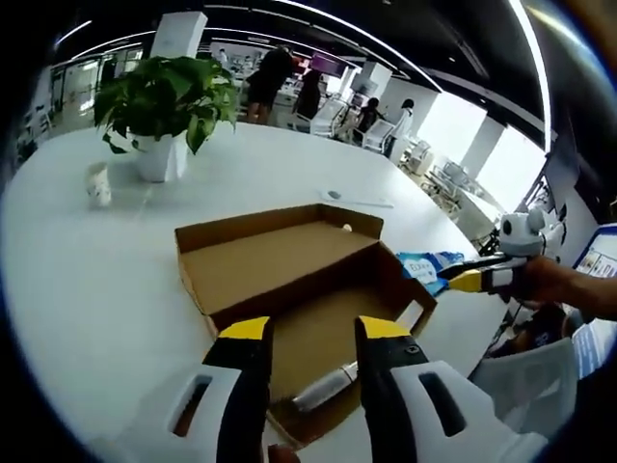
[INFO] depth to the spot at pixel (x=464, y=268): 0.25 m
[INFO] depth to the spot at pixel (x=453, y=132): 3.85 m
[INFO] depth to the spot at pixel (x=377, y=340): 0.08 m
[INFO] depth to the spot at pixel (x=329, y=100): 2.22 m
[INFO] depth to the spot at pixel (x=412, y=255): 0.45 m
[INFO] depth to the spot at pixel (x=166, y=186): 0.37 m
